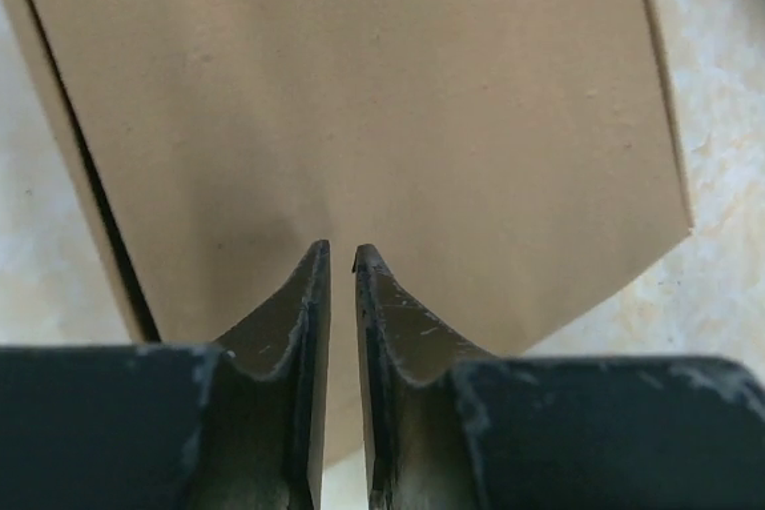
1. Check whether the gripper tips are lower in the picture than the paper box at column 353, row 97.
yes
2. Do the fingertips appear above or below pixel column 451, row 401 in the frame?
above
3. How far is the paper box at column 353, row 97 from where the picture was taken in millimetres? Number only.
190
